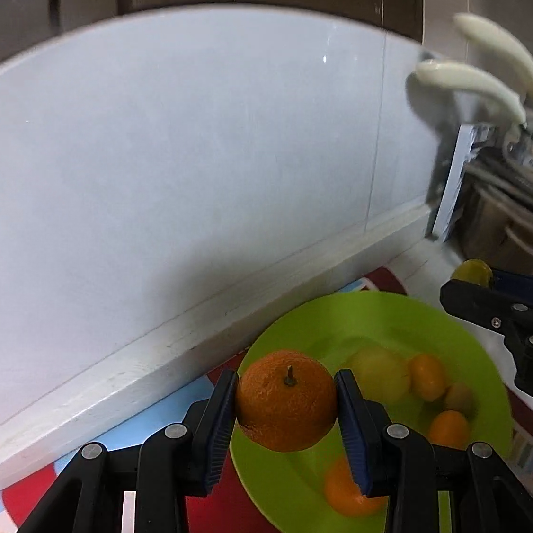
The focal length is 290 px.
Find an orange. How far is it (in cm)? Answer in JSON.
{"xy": [288, 392], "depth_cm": 9.6}
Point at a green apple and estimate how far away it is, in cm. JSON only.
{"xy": [382, 375], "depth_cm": 17.2}
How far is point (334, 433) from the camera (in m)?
0.19
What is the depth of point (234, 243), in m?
0.19
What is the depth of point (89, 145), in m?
0.09
